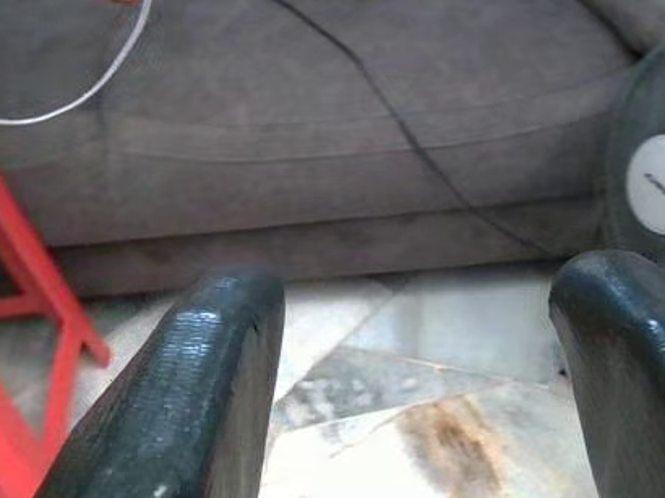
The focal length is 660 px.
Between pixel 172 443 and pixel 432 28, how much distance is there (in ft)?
2.715

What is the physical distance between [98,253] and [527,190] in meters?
0.580

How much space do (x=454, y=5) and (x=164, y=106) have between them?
39.4cm

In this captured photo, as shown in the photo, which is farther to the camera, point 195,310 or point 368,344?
point 368,344

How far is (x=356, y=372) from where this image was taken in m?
0.957

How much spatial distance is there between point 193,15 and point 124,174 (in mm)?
229

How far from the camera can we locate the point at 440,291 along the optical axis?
1.067m

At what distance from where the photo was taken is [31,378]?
947 millimetres

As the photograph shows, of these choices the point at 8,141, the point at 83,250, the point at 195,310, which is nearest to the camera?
the point at 195,310

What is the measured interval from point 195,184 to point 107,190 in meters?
0.102

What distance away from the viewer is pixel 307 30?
812mm

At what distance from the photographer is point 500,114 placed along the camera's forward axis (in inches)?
31.16

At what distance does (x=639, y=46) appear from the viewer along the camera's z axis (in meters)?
0.781

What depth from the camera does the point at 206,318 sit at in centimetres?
7.7

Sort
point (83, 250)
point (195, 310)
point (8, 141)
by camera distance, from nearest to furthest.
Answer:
point (195, 310)
point (8, 141)
point (83, 250)

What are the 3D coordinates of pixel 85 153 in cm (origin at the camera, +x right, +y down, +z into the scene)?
(-28.3, -11.0, 76.8)

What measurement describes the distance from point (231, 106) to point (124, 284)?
0.329 m

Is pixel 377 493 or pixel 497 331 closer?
pixel 377 493

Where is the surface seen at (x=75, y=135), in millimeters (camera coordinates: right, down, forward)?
(-291, -129, 762)

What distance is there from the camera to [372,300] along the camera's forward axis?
105.6 centimetres

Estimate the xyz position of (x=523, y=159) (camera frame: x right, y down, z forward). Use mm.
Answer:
(243, -114, 824)

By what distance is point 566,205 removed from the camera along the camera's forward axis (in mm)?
916

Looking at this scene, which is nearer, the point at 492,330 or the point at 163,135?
the point at 163,135
